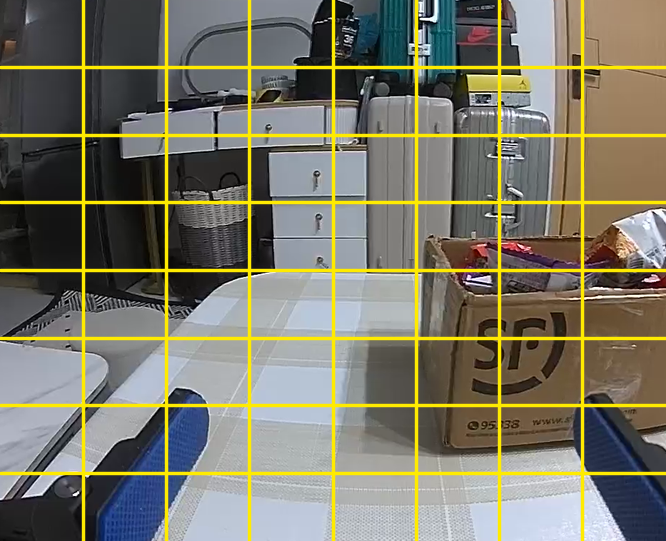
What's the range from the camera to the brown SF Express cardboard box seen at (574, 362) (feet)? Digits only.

0.7

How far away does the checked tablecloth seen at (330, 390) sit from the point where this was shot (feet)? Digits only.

1.1

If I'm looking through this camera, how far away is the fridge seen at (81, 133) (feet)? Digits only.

5.3

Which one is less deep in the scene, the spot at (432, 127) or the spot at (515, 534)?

spot at (515, 534)

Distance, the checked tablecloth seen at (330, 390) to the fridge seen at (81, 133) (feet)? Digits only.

5.9

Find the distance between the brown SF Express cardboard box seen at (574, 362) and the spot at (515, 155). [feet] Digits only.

4.9

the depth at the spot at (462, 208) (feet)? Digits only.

5.3

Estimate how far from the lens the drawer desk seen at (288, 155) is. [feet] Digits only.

5.3

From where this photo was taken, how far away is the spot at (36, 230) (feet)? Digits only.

5.9

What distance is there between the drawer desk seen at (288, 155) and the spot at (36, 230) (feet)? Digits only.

4.3

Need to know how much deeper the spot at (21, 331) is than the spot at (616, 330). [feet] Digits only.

4.5

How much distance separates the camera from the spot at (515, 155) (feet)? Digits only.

5.0

